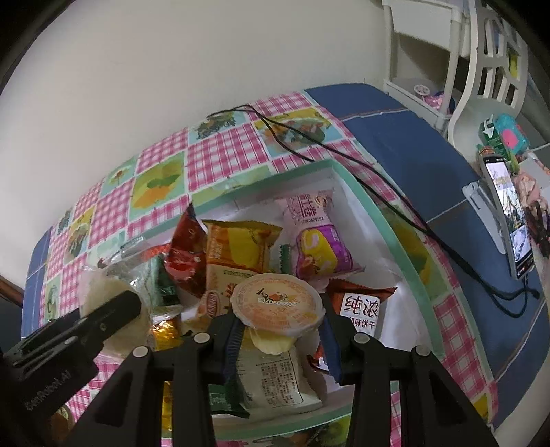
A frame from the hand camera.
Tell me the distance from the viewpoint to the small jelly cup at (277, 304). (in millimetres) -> 105 millimetres or so.
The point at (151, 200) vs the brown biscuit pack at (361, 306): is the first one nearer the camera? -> No.
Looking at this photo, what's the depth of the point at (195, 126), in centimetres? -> I'd say 36.9 centimetres.
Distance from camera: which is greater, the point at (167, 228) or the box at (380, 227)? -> The point at (167, 228), it's more distant.
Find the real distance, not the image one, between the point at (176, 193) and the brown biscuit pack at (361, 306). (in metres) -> roughly 0.283 metres
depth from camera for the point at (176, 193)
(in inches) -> Close to 11.2 inches.
